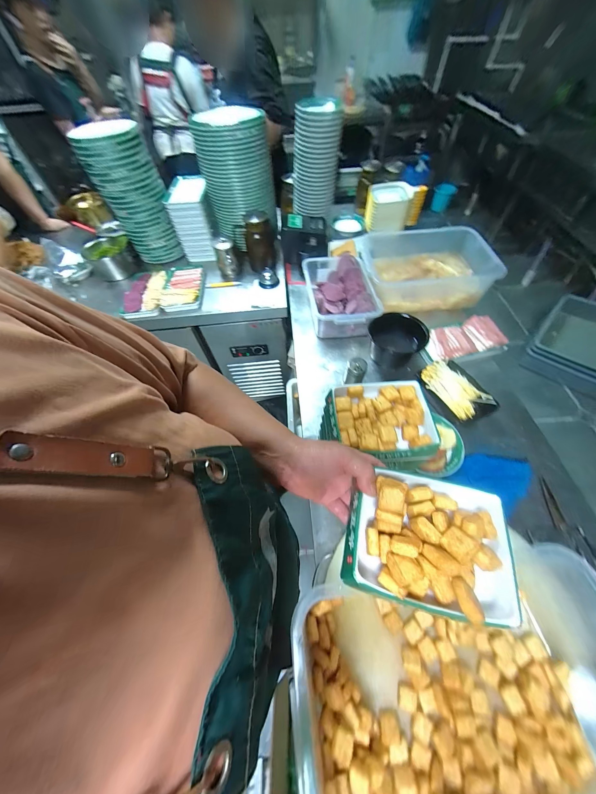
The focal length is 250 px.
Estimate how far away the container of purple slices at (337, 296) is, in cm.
84.4
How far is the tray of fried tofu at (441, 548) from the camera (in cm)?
26.4
